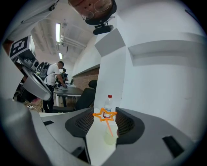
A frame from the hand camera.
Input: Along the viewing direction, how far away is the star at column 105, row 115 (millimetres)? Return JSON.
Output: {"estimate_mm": 319}
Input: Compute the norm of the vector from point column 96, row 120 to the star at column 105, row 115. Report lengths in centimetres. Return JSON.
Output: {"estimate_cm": 10.2}
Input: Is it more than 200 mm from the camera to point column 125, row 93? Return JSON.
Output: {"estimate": true}
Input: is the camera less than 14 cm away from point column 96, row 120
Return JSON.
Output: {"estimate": false}
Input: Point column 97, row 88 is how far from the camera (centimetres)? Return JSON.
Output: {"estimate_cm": 60.2}
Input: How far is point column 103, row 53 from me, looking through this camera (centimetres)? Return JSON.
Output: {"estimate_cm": 58.9}
